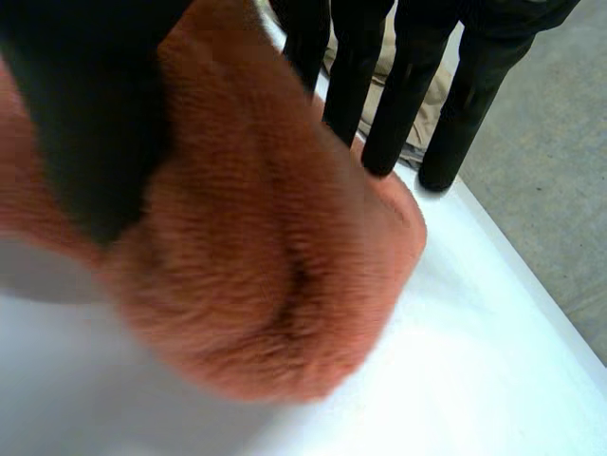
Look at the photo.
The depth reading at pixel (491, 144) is 80.8 centimeters.
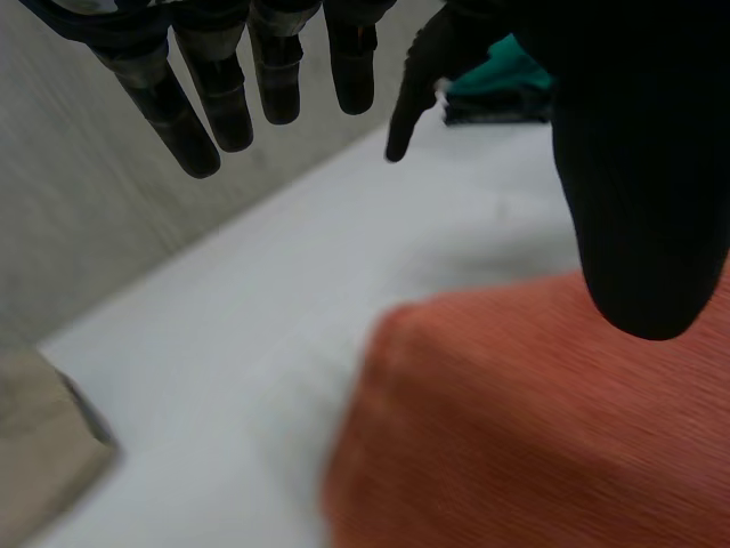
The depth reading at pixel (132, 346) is 52.2 centimeters.
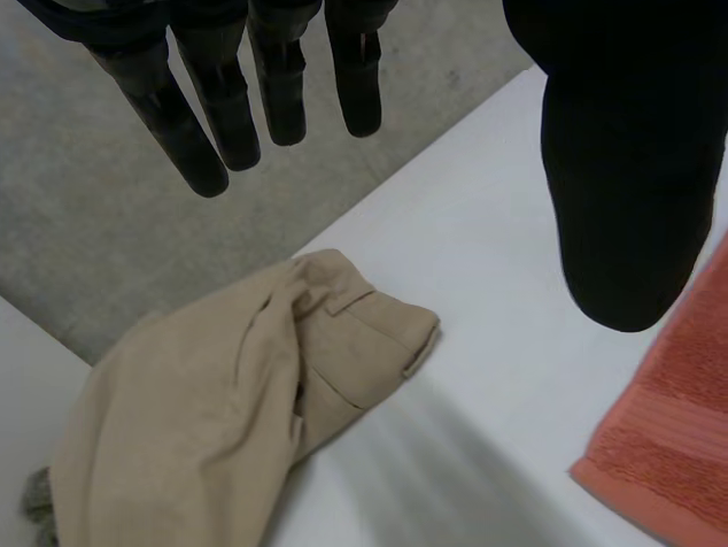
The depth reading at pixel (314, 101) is 73.4 centimeters.
